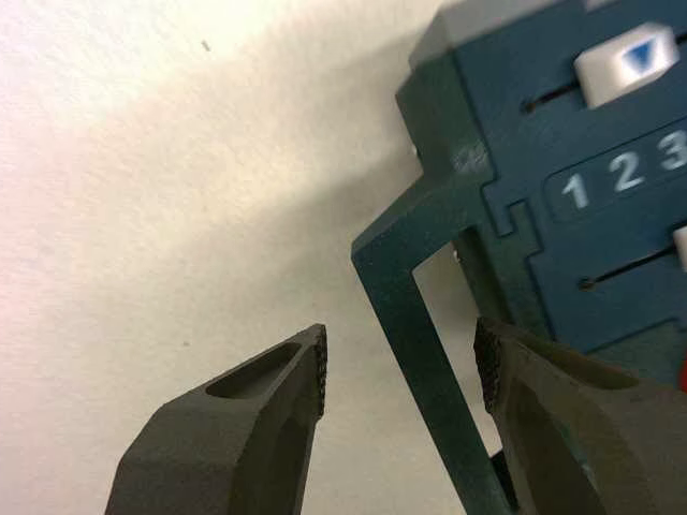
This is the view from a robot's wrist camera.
Q: What margin of depth does point (149,72) have over point (642,266) (meters)? Roughly is fine. Return JSON.
A: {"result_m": 0.08}
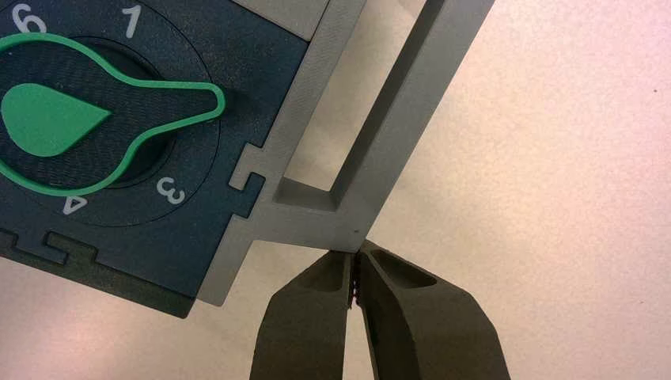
Q: What margin of depth does point (94,299) have over point (348,249) (meters)? Roughly is fine. Return JSON.
A: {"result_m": 0.10}
